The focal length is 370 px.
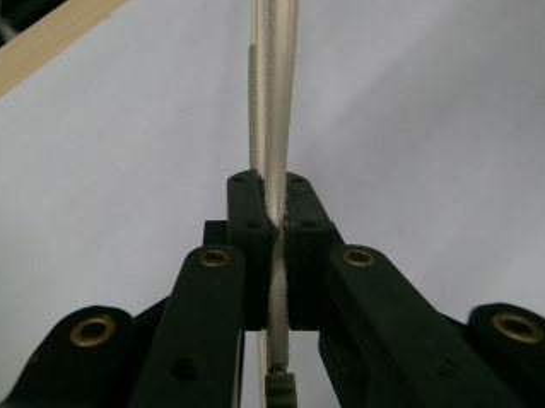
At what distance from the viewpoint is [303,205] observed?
0.314 feet

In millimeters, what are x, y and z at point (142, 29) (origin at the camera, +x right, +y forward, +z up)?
(-111, 307, 149)

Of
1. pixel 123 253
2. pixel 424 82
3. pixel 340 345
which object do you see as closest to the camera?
pixel 340 345

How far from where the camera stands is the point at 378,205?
21.1cm

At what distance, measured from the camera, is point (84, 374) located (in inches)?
1.96

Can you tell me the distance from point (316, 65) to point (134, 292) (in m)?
0.19

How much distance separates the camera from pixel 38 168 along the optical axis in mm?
255

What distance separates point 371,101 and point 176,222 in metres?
0.14

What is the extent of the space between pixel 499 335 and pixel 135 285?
0.19 metres

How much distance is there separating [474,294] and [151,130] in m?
0.22

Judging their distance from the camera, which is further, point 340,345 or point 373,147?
point 373,147

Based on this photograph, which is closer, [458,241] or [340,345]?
[340,345]

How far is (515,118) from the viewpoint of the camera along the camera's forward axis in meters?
0.22

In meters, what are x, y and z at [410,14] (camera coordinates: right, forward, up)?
(0.098, 0.272, 0.135)

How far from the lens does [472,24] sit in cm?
25.9

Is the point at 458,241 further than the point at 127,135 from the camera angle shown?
No

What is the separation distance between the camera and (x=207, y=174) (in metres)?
0.23

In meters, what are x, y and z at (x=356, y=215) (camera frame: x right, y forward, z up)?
(0.046, 0.210, -0.007)

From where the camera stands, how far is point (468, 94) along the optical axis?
9.25 inches

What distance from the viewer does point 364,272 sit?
0.243 feet

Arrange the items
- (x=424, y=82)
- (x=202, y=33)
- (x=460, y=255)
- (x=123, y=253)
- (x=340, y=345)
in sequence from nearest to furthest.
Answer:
(x=340, y=345), (x=460, y=255), (x=123, y=253), (x=424, y=82), (x=202, y=33)

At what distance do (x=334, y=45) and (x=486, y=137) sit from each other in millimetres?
118

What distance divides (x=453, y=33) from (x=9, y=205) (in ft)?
1.07
